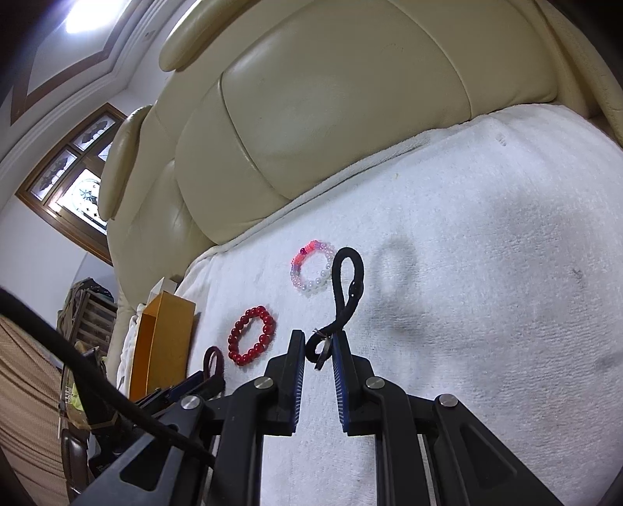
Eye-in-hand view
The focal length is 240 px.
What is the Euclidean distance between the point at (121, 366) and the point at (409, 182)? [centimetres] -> 107.0 centimetres.
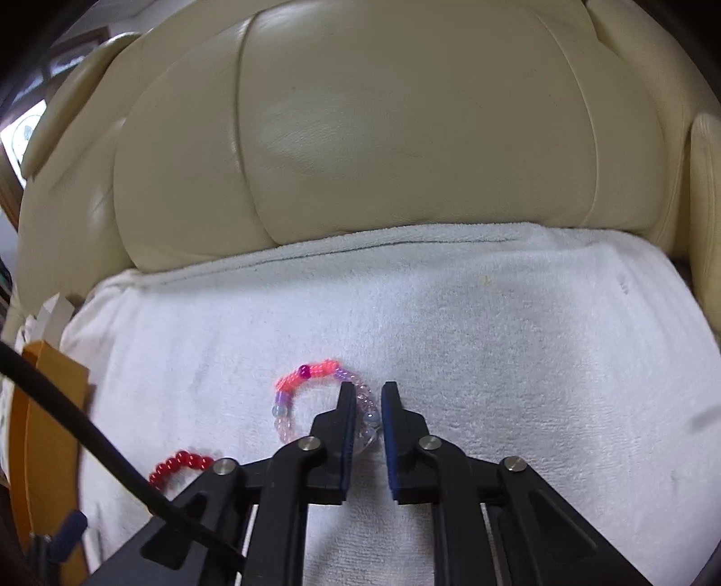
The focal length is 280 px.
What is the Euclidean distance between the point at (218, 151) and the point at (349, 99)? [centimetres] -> 10.0 centimetres.
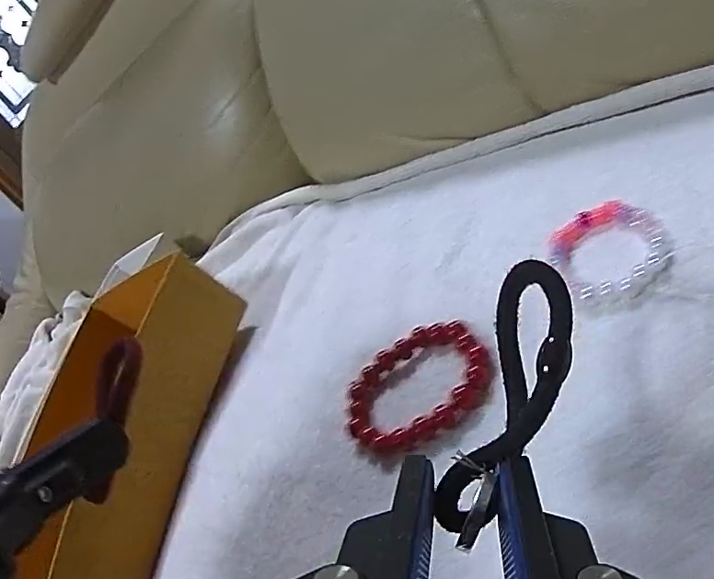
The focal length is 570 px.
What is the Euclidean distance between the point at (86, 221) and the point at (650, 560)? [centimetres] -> 79.2 centimetres.
